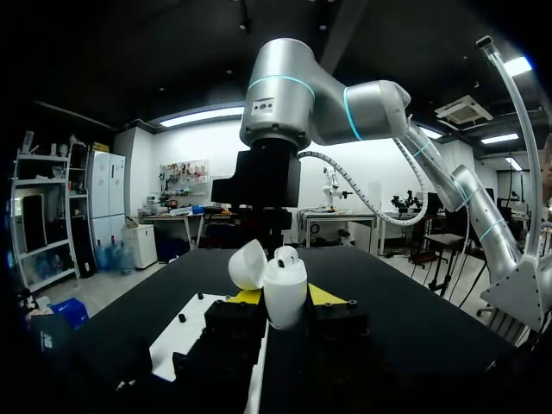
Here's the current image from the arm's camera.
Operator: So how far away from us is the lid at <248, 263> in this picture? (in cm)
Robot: 10.9 cm
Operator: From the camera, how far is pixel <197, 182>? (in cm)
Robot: 303.2 cm
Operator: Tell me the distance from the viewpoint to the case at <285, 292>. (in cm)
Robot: 9.7 cm
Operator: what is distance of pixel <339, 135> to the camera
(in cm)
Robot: 24.3 cm
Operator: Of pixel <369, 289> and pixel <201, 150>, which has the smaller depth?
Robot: pixel <369, 289>
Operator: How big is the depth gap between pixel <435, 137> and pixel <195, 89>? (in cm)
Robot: 63.0 cm
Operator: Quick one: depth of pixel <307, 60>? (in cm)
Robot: 19.5 cm
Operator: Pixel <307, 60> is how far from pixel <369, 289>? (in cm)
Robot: 45.4 cm
